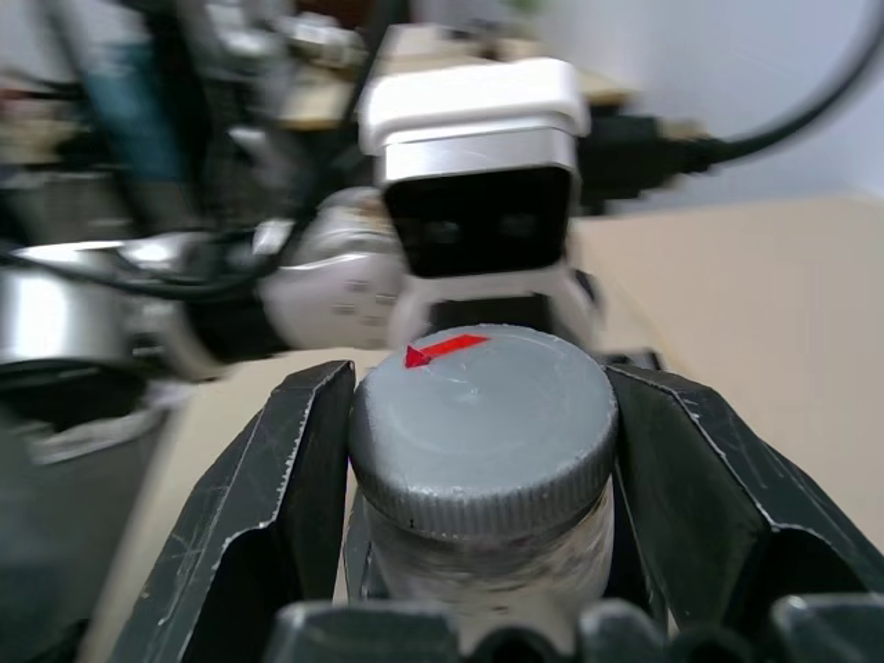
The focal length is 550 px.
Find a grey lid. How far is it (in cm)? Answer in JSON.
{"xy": [486, 441], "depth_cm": 8.6}
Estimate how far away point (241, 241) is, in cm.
22.9
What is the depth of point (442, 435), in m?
0.088
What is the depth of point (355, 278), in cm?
20.8
